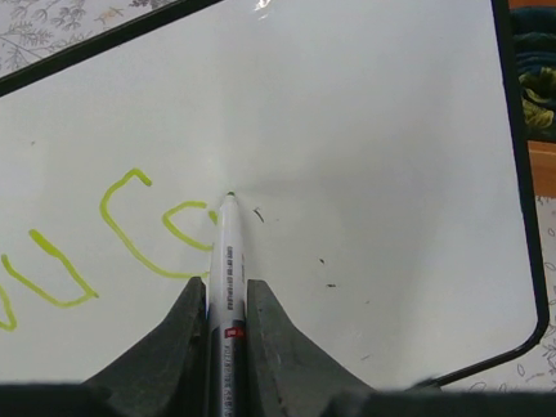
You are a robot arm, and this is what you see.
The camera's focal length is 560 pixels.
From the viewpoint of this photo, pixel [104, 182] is 20.2 cm away.
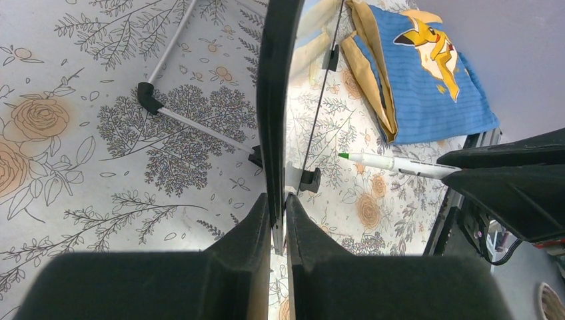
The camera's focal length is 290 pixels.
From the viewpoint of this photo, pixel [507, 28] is 60.4 cm away.
